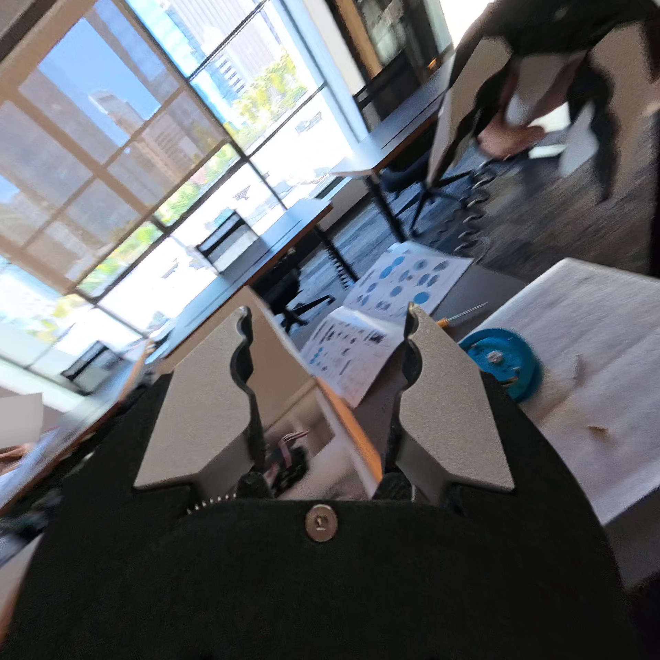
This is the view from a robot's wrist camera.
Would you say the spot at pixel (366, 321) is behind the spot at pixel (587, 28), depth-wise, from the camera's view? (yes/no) Yes
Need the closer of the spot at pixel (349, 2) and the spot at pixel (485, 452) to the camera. spot at pixel (485, 452)
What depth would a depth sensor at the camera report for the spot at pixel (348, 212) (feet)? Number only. 11.5
